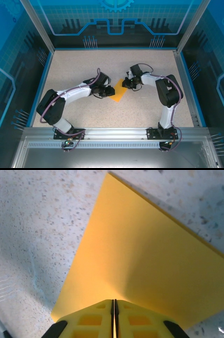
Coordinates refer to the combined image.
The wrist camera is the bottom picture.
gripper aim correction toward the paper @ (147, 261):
0.020 m to the right, then 0.032 m up
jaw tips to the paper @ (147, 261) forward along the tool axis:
0.005 m
